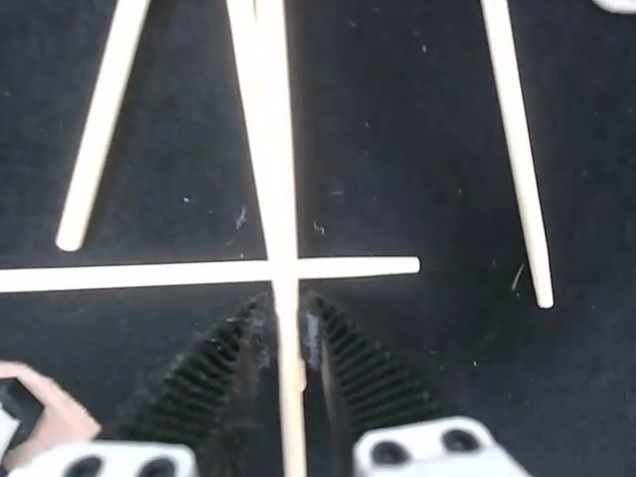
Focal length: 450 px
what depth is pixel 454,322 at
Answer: ~15.3 cm
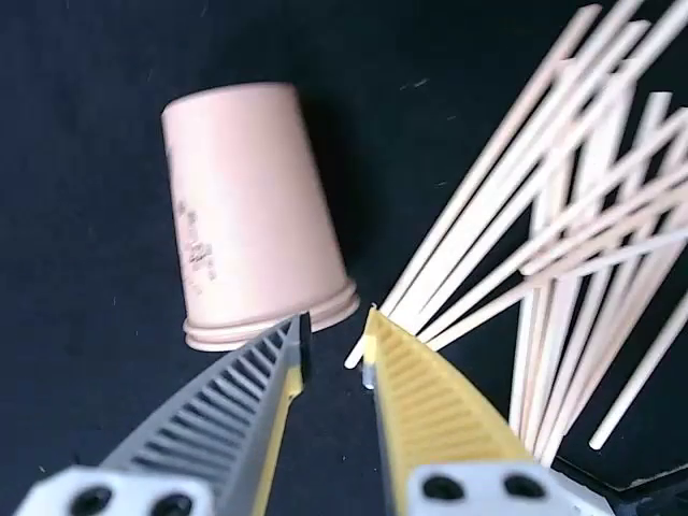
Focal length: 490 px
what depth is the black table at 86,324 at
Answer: ~26.8 cm
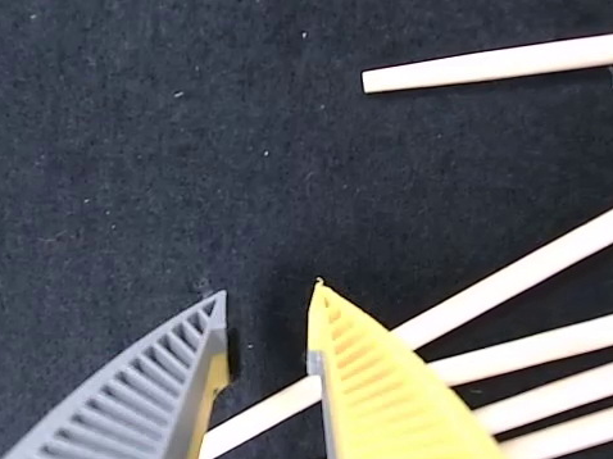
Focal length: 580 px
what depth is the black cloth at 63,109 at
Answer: ~13.7 cm
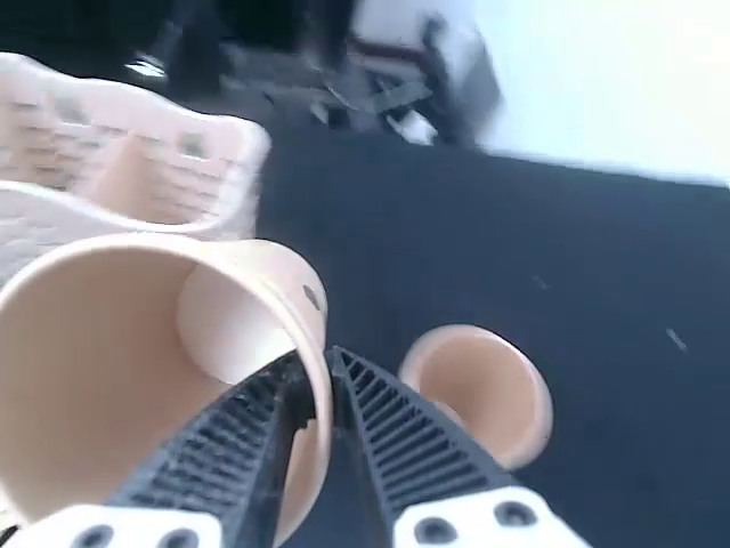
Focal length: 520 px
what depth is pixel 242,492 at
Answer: ~8.3 cm
